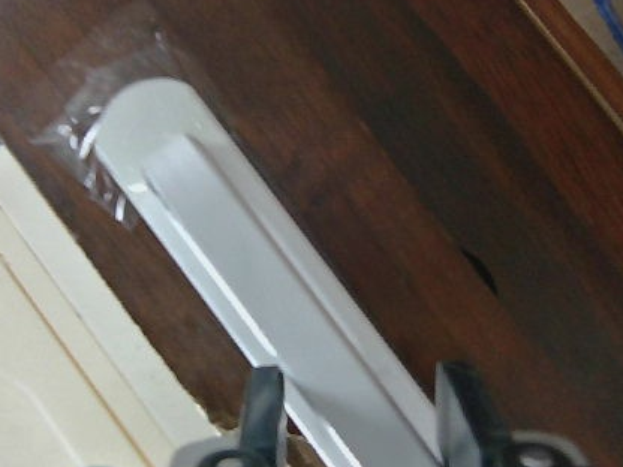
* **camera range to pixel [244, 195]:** 163 millimeters
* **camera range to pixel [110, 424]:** 285 millimeters
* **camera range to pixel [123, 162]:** 162 millimeters
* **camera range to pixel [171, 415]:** 283 millimeters
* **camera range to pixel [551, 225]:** 280 millimeters
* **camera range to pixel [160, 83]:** 163 millimeters
